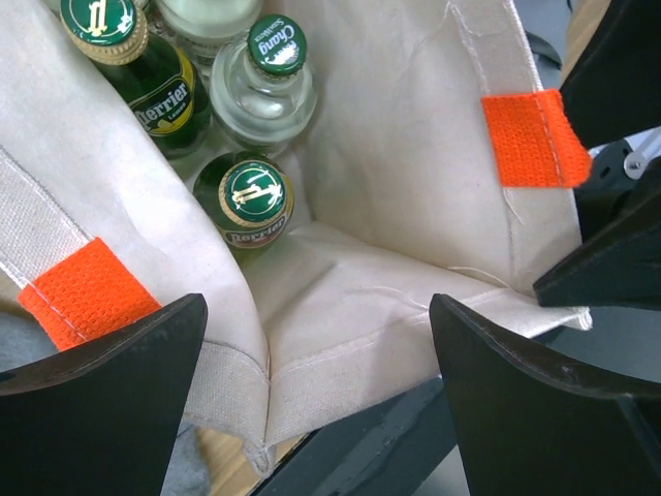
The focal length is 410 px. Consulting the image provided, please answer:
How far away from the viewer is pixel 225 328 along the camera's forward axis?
0.149 metres

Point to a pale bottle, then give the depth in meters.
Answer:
[206,16], 0.224 meters

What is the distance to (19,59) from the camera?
139 mm

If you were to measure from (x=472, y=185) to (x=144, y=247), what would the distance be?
13.3 centimetres

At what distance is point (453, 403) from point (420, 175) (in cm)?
11.1

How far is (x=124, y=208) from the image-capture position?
14.4 cm

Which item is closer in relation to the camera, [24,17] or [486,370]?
[486,370]

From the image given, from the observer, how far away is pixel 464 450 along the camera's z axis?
0.114m

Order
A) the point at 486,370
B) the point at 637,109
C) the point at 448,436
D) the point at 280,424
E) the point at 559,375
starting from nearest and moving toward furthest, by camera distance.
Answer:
1. the point at 559,375
2. the point at 486,370
3. the point at 280,424
4. the point at 637,109
5. the point at 448,436

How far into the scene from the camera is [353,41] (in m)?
0.212

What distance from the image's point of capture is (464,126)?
166mm

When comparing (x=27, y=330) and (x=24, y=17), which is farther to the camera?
(x=27, y=330)

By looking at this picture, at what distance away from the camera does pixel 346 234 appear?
0.287 meters

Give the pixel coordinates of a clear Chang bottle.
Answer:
[274, 78]

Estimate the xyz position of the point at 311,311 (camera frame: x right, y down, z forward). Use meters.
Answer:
(-0.010, 0.026, 0.179)

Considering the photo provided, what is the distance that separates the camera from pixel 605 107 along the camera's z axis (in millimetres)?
191

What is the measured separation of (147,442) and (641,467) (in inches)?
4.16

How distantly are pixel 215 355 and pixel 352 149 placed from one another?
15.7 centimetres

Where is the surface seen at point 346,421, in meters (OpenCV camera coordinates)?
(0.013, 0.162, 0.388)
